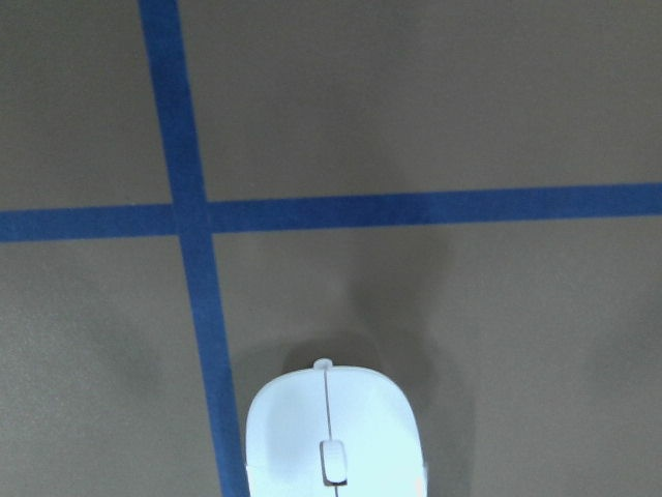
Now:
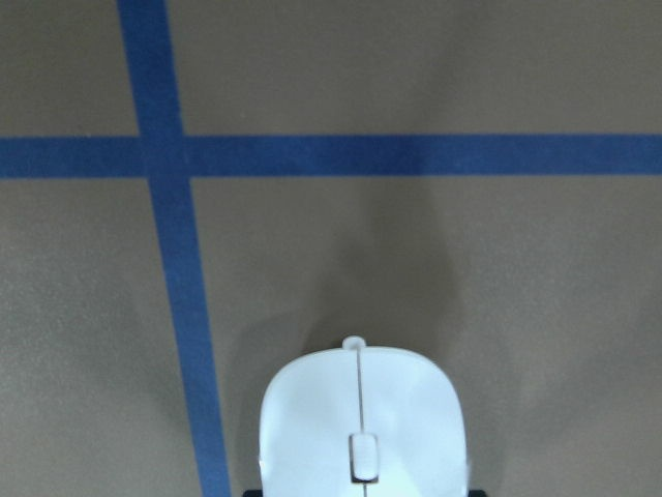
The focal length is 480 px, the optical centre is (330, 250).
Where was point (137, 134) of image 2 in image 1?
[170, 202]
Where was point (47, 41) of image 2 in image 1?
[104, 137]
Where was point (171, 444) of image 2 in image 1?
[197, 461]
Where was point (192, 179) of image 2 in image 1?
[214, 235]
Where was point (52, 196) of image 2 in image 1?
[103, 252]
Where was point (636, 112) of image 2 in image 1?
[563, 169]
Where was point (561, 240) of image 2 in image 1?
[515, 273]
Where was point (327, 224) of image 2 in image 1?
[322, 266]
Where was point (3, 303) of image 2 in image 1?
[61, 340]
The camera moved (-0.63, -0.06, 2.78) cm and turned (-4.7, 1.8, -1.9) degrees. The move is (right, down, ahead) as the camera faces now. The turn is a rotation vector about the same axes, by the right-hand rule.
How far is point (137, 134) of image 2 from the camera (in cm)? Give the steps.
Match in image 1: (170, 202)
Lens distortion: small
With the camera's turn undone = (170, 202) rotated by (4.7, -1.8, 1.9) degrees = (153, 155)
Parallax in y = 155 - 134 = 21 px
Pixels from centre = 155 - 250 = -95 px
Depth = (focal length * move down - pixels from centre * move ahead) / parallax = (480 * (-0.06) - (-95) * 2.78) / 21 = (-28.8 - (-264.1)) / 21 = 235.3 / 21 = 11.2 cm
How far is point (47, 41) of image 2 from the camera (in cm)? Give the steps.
Match in image 1: (104, 137)
Lens distortion: small
With the camera's turn undone = (104, 137) rotated by (4.7, -1.8, 1.9) degrees = (84, 84)
Parallax in y = 84 - 41 = 43 px
Pixels from centre = 84 - 250 = -166 px
Depth = (focal length * move down - pixels from centre * move ahead) / parallax = (480 * (-0.06) - (-166) * 2.78) / 43 = (-28.8 - (-461.48)) / 43 = 432.68 / 43 = 10.1 cm
